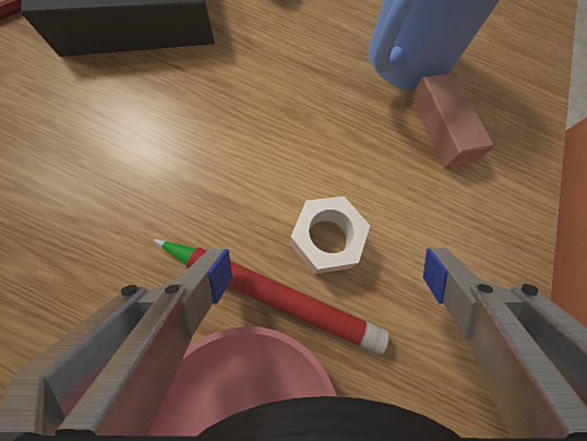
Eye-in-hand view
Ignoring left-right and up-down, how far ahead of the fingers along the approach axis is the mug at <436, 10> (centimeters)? 7.8 centimeters
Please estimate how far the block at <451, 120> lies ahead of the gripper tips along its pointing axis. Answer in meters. 0.080 meters
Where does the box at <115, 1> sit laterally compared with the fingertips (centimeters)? left 13.3 centimeters
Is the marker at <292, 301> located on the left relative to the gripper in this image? yes
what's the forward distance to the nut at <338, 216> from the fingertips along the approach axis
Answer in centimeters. 3.4 centimeters
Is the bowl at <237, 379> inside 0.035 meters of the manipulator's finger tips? no
